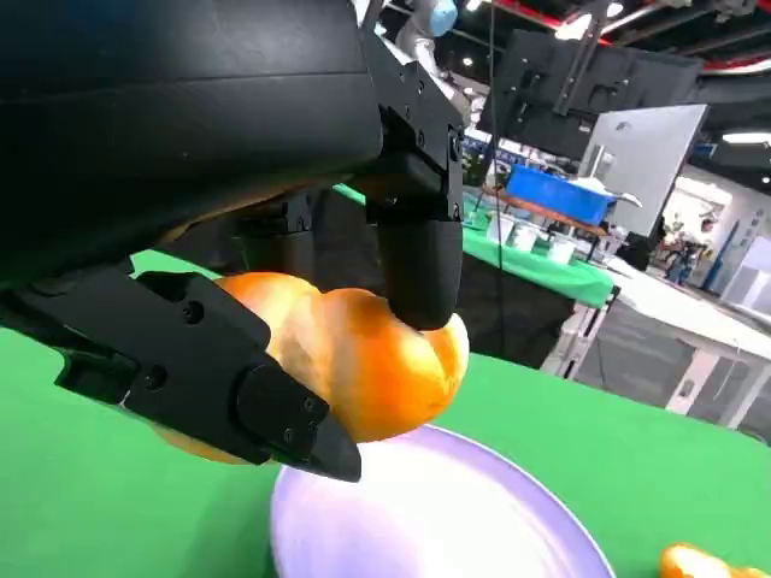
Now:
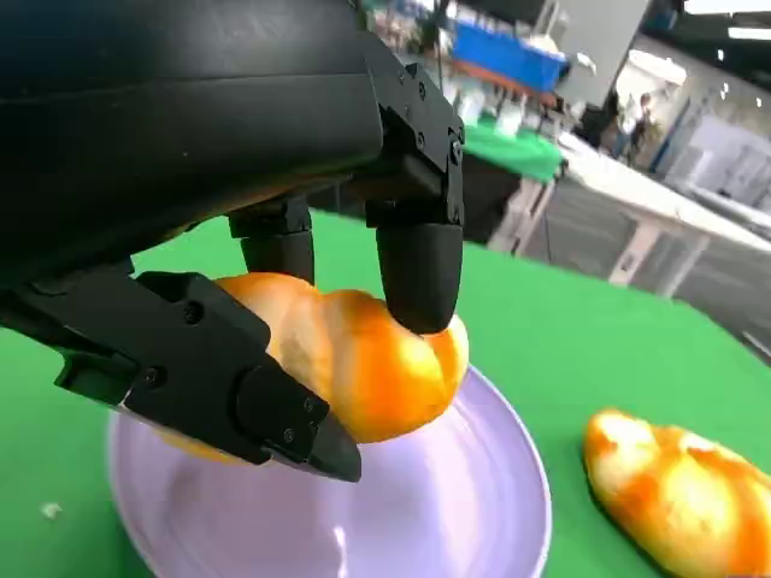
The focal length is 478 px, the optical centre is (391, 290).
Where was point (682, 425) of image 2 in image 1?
[760, 569]
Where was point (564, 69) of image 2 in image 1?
[611, 203]
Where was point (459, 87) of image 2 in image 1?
[514, 221]
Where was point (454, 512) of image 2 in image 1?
out of view
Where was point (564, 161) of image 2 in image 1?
[616, 288]
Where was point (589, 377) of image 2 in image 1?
[657, 509]
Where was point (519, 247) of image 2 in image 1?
[573, 369]
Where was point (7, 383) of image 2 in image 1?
[175, 483]
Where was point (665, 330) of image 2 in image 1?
[733, 464]
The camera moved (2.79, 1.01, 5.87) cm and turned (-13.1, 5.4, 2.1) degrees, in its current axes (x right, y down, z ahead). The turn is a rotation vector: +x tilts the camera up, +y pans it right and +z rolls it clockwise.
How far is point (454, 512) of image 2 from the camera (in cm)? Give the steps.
Match in image 1: out of view, so can't triangulate
Estimated depth ≈ 21.8 cm
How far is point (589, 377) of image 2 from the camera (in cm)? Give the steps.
Match in image 1: (657, 509)
Lens distortion: small
Corrected for the turn = (657, 509) rotated by (13.1, -5.4, -2.1) degrees = (590, 373)
Shift in y = 373 - 377 = -4 px, too small to triangulate
Estimated depth ≈ 37.7 cm
